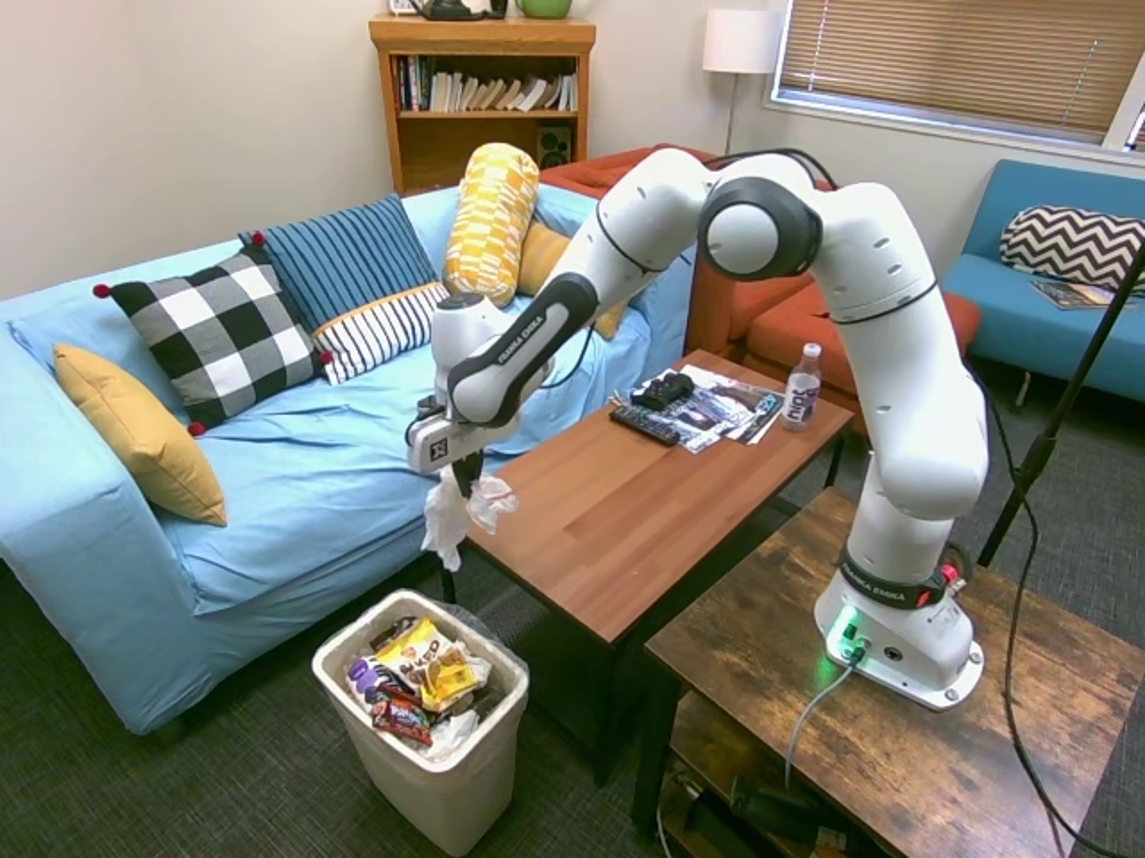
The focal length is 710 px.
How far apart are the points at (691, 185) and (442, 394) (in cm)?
47.2
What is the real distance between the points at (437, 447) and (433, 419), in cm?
4.4
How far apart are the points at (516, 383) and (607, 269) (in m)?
0.183
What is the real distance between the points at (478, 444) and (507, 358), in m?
0.275
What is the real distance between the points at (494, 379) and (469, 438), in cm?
23.0
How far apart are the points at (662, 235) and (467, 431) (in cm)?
46.1
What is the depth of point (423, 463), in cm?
106.1
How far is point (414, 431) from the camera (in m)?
1.041
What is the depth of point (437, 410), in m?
1.055
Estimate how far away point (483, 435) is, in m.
1.127
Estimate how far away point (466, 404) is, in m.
0.924
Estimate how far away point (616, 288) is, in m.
0.845
